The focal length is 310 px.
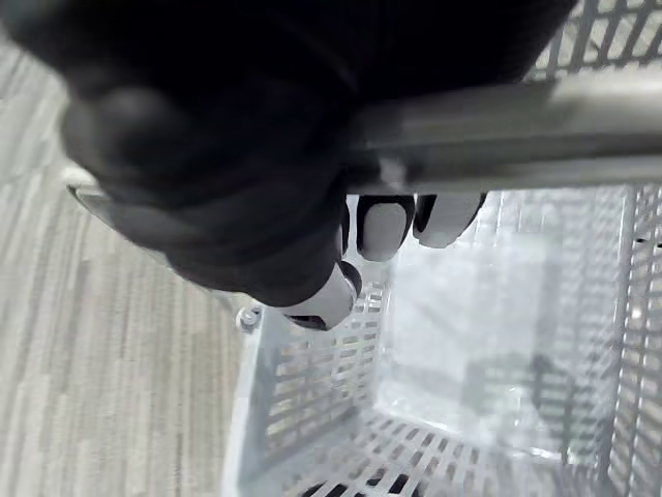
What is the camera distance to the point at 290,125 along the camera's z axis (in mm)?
49

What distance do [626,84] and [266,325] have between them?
0.704 ft

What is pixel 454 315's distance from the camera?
0.349 m

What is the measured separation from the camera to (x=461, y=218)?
90 millimetres

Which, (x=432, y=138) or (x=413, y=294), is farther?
(x=413, y=294)

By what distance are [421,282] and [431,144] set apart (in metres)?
0.318

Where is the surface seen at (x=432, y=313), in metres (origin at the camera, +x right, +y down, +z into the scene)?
(0.126, 0.060, 0.357)

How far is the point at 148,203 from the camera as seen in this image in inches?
2.07

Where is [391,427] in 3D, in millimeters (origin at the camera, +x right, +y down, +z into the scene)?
(72, 175, 328)

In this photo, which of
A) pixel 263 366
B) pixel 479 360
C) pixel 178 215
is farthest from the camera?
pixel 479 360

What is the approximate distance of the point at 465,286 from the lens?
1.133 feet

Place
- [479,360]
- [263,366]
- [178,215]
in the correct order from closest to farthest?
[178,215], [263,366], [479,360]

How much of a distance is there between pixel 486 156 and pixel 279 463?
27.1 cm

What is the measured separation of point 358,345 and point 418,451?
11.1 cm

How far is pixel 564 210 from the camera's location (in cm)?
31.8

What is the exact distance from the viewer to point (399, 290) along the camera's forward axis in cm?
37.0

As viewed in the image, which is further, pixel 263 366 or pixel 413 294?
pixel 413 294

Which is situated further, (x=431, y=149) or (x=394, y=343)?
(x=394, y=343)

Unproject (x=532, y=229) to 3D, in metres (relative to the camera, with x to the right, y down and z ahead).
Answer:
(0.219, -0.033, 0.326)

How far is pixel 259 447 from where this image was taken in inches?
9.19

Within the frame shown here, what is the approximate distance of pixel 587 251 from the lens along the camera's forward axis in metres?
0.303

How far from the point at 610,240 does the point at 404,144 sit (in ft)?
1.139
